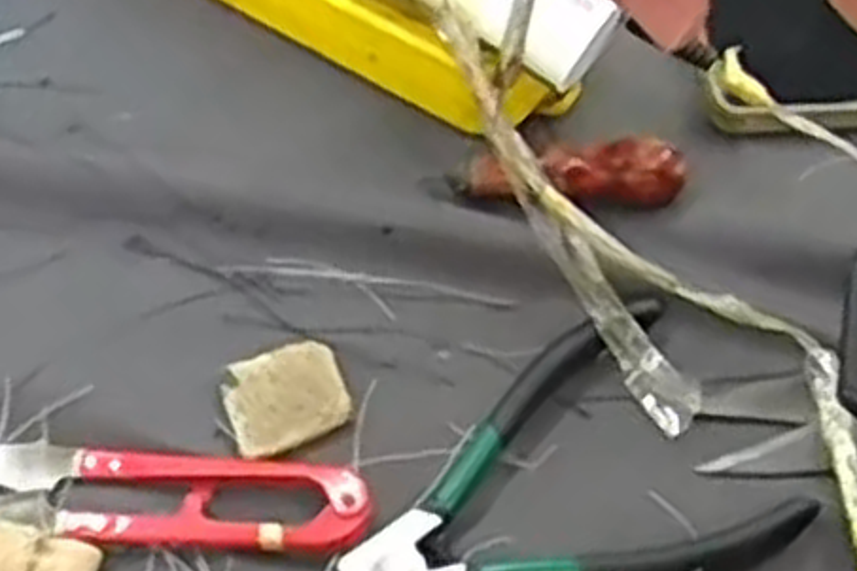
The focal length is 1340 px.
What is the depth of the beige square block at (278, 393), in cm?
36.7
